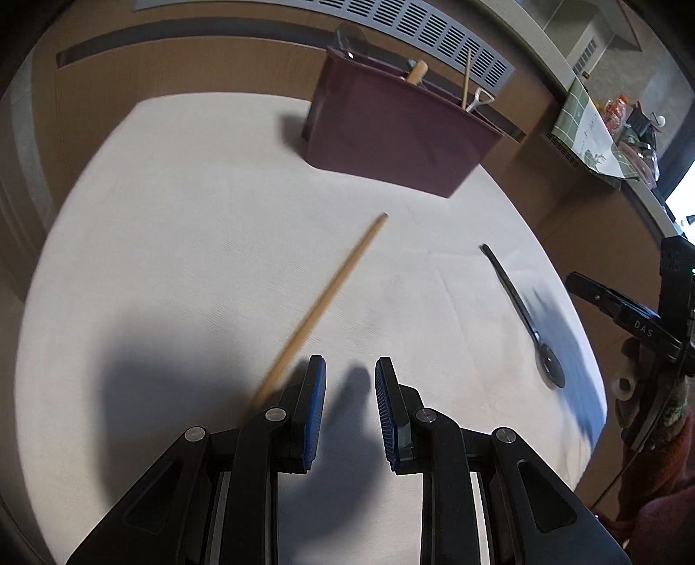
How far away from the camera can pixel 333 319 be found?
0.149 meters

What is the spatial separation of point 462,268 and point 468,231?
0.218 ft

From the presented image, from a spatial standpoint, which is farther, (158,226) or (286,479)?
(158,226)

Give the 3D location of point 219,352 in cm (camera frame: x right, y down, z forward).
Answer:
(-6.2, 2.8, 11.5)

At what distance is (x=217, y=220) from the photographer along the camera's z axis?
0.154 m

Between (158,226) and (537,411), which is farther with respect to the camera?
(537,411)

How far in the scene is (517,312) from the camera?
0.224 metres

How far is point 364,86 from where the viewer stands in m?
0.157

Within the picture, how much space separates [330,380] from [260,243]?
92mm

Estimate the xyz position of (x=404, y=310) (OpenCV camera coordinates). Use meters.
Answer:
(0.036, 0.011, 0.170)

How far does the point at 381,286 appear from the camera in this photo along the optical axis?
0.570 ft

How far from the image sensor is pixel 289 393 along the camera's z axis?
0.094 meters

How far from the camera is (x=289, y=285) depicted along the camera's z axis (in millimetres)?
149

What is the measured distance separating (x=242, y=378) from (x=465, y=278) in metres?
0.189

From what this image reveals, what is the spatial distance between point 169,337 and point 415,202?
237mm

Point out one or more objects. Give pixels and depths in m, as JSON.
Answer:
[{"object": "maroon utensil holder", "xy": [391, 126], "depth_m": 0.193}, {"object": "dark metal spoon", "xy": [521, 313], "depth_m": 0.226}, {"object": "wooden chopstick", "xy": [330, 296], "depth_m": 0.155}]

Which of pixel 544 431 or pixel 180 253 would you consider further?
pixel 544 431

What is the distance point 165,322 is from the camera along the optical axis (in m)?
0.111
